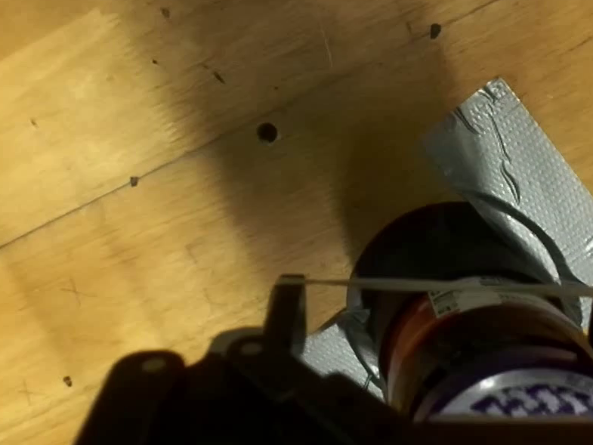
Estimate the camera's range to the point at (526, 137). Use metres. 0.251 m
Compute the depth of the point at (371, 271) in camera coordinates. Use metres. 0.255 m
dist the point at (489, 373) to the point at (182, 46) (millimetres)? 199 mm
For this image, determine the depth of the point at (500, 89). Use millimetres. 248 mm
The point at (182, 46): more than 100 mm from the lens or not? yes
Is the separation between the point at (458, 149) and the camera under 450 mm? yes
